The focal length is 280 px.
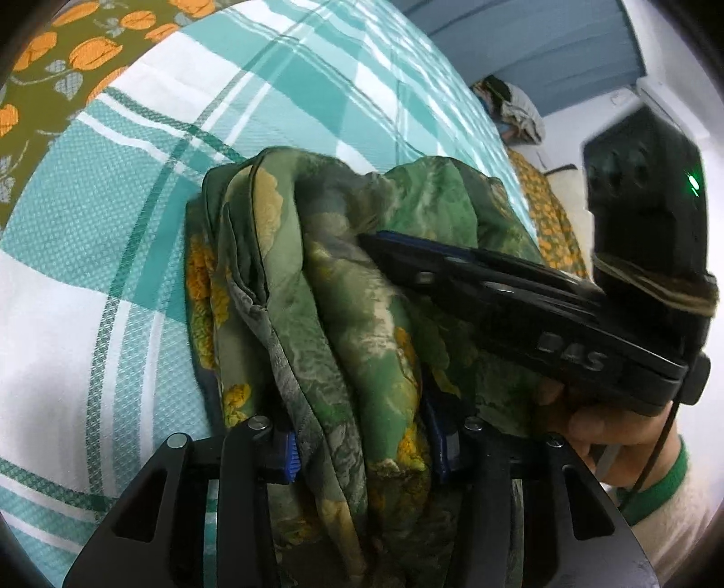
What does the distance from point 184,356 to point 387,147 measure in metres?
0.229

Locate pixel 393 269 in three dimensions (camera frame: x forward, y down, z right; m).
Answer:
(0.104, -0.011, 0.013)

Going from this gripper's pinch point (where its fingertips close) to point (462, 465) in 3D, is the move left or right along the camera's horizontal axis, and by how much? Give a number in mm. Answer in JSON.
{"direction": "right", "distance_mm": 28}

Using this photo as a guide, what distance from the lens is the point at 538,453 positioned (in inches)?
2.44

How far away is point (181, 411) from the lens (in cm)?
7.5

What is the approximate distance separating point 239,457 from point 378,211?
0.107m

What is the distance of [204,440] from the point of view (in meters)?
0.069

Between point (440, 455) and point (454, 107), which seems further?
point (454, 107)

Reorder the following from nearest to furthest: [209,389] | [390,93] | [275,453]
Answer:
[275,453] < [209,389] < [390,93]

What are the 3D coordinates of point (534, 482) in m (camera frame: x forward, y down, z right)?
(0.056, 0.054, 0.051)

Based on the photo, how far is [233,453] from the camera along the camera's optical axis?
0.060m

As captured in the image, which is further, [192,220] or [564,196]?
[564,196]

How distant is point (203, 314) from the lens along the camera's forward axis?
92mm

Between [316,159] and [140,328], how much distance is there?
96 mm

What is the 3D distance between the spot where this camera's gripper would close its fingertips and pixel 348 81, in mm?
259

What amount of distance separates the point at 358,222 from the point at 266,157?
0.046m

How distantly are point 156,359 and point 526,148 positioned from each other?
2.845 m

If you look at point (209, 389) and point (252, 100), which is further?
point (252, 100)

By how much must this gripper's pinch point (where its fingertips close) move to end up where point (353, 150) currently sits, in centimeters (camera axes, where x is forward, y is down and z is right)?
(5.7, -14.4, -0.5)

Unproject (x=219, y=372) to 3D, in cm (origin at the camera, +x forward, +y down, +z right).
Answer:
(8.5, 2.5, -4.8)

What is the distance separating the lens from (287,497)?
7.6cm

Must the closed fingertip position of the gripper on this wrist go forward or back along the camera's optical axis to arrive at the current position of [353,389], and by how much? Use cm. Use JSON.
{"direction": "back", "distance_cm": 4.7}

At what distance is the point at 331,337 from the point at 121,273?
3.12 inches

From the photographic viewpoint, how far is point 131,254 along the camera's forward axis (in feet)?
0.247

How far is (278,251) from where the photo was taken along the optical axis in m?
0.088

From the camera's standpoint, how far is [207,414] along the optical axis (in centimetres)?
8.5

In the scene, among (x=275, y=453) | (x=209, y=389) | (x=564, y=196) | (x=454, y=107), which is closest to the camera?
(x=275, y=453)
